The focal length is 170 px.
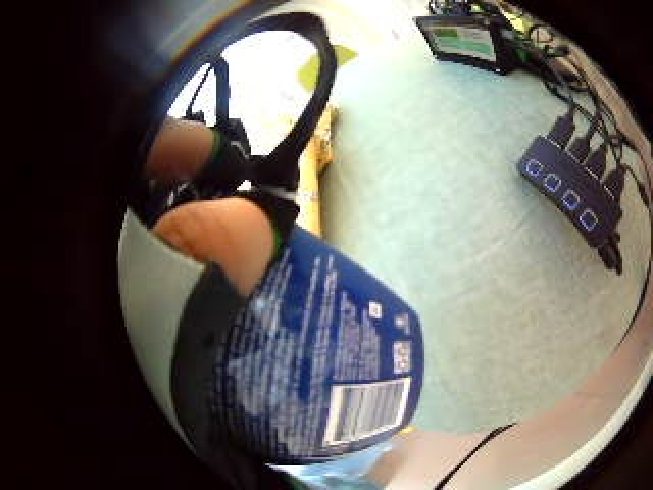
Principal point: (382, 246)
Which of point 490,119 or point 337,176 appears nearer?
point 490,119

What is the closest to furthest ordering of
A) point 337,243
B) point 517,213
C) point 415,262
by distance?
1. point 517,213
2. point 415,262
3. point 337,243

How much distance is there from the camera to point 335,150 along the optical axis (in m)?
0.25

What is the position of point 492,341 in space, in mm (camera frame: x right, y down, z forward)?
(95, 82, 108)

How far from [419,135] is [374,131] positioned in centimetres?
7.8

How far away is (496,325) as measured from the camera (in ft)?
0.36

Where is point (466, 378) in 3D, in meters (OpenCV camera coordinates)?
(0.081, 0.128, 0.115)

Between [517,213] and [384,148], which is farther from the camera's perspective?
[384,148]

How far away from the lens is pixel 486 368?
10.6 centimetres

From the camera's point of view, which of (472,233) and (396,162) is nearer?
(472,233)

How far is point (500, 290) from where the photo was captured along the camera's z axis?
4.40 inches

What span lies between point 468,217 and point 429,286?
72mm

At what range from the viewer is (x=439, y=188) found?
150 mm

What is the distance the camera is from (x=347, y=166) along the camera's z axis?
8.97 inches

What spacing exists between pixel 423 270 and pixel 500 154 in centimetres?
13.7

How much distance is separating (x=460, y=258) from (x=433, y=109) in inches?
7.42

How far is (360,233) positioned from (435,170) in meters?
0.11

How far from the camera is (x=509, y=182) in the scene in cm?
11.1

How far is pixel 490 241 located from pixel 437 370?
0.438 feet

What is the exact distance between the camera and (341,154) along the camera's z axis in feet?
0.79

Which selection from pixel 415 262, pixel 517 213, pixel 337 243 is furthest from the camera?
pixel 337 243

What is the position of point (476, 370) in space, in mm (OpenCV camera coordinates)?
(87, 115, 111)

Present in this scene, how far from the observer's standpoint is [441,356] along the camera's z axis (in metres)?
0.13
